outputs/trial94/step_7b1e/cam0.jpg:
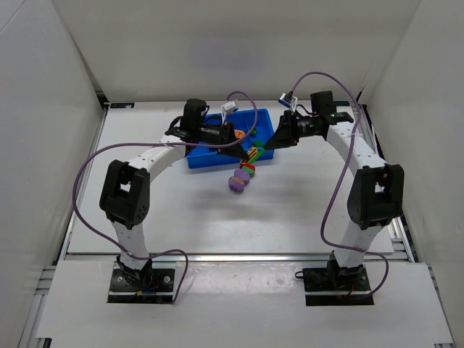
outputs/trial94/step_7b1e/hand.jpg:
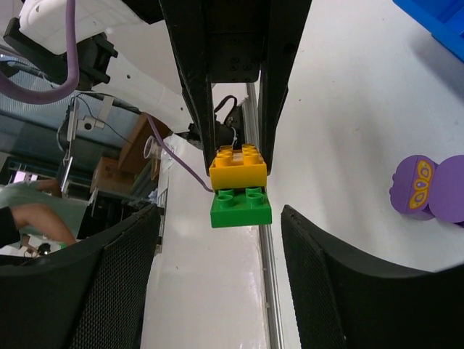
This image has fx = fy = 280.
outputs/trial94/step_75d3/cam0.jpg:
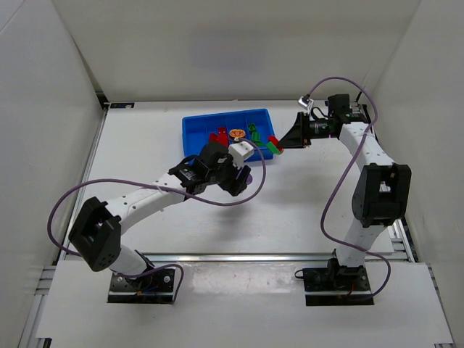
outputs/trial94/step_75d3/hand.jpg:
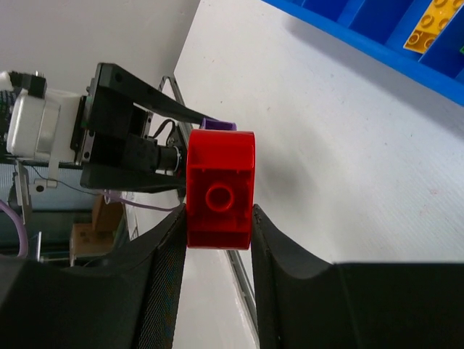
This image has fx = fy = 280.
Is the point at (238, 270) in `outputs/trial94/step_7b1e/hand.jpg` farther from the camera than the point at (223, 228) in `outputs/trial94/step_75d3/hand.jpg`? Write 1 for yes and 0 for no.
1
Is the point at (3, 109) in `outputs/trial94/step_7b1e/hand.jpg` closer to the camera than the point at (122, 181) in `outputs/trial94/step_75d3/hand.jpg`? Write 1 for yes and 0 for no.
0
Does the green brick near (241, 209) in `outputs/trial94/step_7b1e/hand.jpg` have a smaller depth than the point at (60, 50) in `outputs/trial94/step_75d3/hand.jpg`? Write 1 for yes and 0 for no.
1
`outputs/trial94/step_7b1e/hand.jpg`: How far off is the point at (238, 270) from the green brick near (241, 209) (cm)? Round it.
Approx. 43 cm
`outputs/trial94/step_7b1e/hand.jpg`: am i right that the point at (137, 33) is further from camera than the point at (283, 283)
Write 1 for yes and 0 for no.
1
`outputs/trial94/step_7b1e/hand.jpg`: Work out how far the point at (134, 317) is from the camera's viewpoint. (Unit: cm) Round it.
Approx. 11 cm
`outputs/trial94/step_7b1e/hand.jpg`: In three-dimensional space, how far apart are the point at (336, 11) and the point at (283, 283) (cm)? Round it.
Approx. 49 cm
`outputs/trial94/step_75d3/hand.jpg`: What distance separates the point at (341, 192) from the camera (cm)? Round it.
Approx. 33 cm
